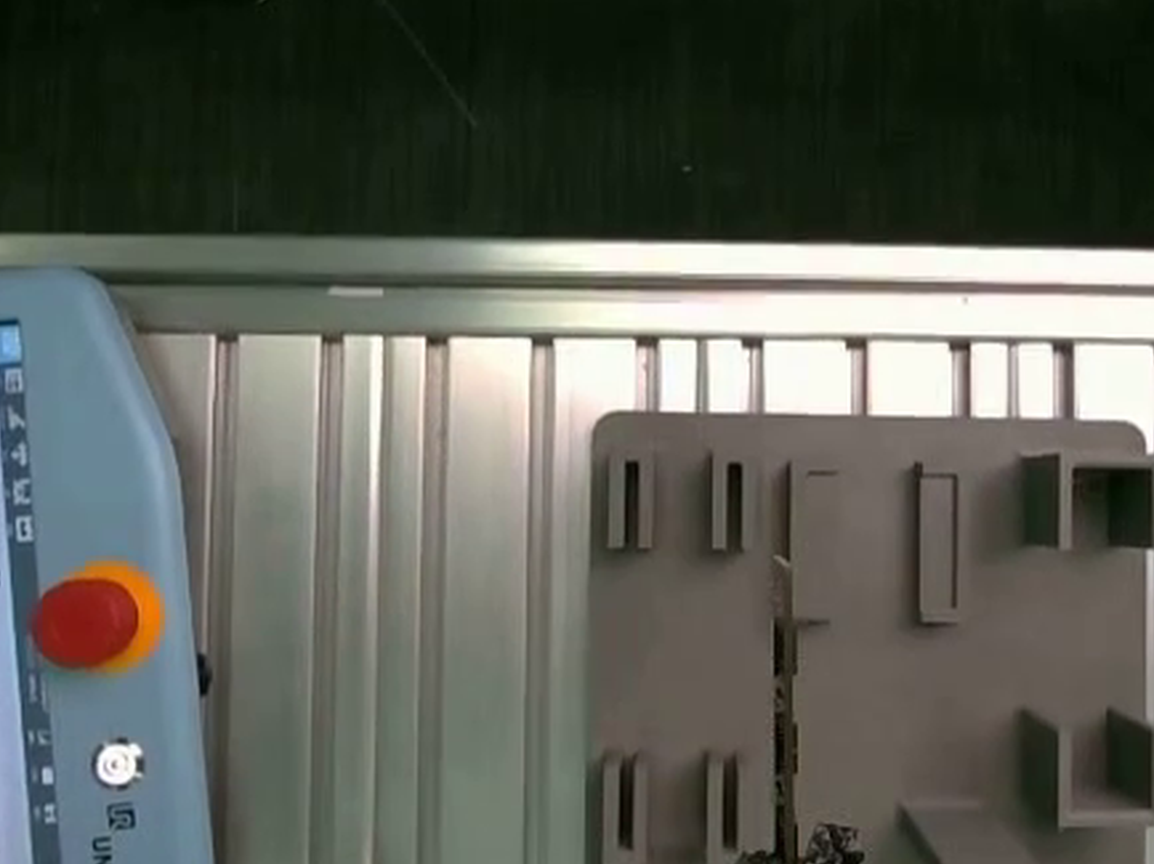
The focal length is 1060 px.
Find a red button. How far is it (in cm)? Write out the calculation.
Location: (89, 618)
Opposite edges: (85, 580), (85, 668)
Size in the image = 668 - 580 = 88 px
Physical size: about 2.8 cm
Distance = focal length * physical size / size in the image = 1060 * 2.8 / 88 = 33.7 cm
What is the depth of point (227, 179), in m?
1.188
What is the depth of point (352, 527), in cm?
39.1
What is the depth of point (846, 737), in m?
0.387
